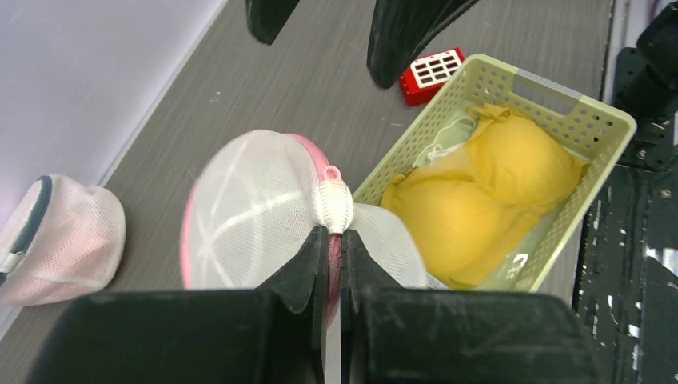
Give me the range from the camera to the surface at <646, 125>.
(A) 45.3 centimeters
(B) 27.9 centimeters
A
Camera distance of the surface at <528, 73>?
(A) 43.3 centimeters
(B) 89.8 centimeters
(C) 20.9 centimeters
(D) 10.1 centimeters
A
Estimate depth: the surface at <622, 20>.
(A) 28.4 centimeters
(B) 54.1 centimeters
B
What's the length of the vector from the surface at <313, 37> to the surface at <233, 34>?
(A) 8.7 centimeters
(B) 16.8 centimeters
(C) 62.4 centimeters
(D) 32.4 centimeters
B
For this photo, is the surface at <152, 305> or the surface at <313, 37> closer to the camera?
(A) the surface at <152, 305>
(B) the surface at <313, 37>
A
Need to know how much deeper the surface at <233, 34> is than the surface at <579, 107>.
(A) 27.1 centimeters
(B) 7.5 centimeters
(C) 14.2 centimeters
A
Between the surface at <579, 107> and the surface at <646, 125>, how far is it?
(A) 12.4 centimeters
(B) 6.9 centimeters
A
